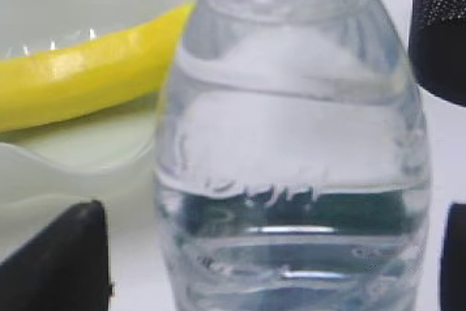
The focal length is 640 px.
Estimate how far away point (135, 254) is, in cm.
25.6
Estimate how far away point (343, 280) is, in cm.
13.1
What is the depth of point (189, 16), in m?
0.317
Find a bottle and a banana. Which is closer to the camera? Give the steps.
Bottle: pixel (302, 242), depth: about 12.9 cm
Banana: pixel (46, 86), depth: about 29.7 cm
Depths: 12.9 < 29.7
Answer: bottle
